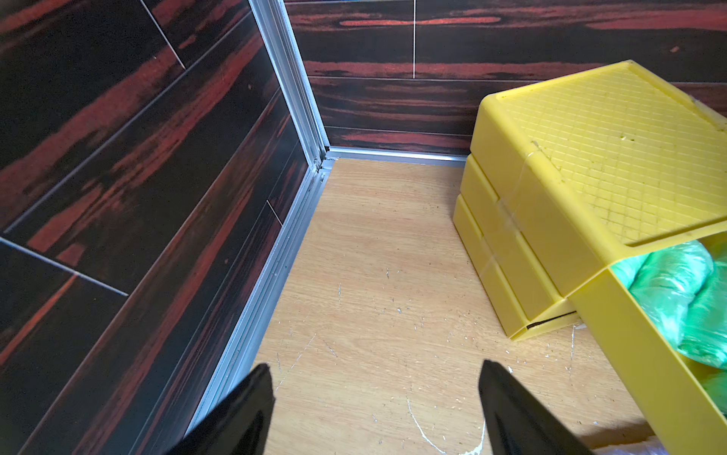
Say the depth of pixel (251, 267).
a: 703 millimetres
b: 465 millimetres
b
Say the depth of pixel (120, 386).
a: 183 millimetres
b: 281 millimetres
b
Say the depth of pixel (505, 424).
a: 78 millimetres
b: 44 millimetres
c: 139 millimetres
a
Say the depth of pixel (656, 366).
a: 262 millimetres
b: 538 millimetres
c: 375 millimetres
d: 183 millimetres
d
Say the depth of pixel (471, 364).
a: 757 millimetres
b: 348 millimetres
b
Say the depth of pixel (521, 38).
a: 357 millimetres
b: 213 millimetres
a
